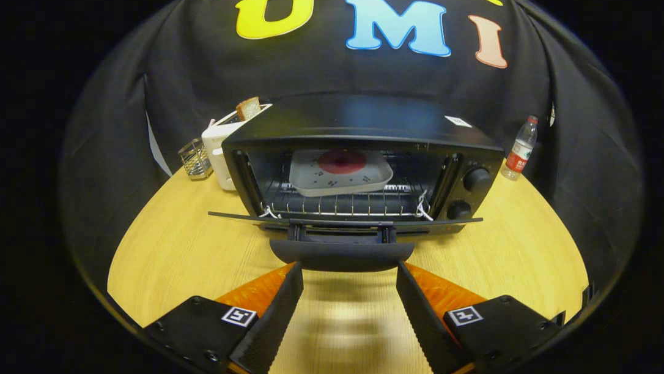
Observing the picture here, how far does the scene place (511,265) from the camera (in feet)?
0.653

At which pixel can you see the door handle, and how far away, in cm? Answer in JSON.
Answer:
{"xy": [343, 254], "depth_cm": 13.6}

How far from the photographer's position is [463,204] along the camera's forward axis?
20.5 cm

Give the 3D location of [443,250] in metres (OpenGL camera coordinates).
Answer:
(0.166, -0.110, -0.255)

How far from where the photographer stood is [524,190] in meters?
0.338

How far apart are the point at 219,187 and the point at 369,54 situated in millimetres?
636

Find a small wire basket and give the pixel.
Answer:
[194,159]

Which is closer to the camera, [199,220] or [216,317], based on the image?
[216,317]

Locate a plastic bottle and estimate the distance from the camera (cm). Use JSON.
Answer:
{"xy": [521, 149], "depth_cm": 33.2}

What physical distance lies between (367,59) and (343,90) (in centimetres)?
15.4

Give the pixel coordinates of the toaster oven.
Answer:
[361, 164]

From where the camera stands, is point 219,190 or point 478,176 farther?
point 219,190

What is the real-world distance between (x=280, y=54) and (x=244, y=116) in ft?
1.249

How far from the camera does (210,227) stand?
0.308 metres

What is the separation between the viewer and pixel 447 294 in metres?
0.083

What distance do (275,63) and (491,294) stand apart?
875mm

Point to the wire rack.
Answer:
[343, 204]

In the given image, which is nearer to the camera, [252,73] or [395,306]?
[395,306]

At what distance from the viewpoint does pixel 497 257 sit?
0.221 metres

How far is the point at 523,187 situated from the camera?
348 millimetres

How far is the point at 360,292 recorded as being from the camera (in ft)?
0.687

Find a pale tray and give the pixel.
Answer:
[339, 180]

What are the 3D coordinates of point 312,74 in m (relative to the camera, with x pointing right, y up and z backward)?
(-0.078, 0.436, -0.578)
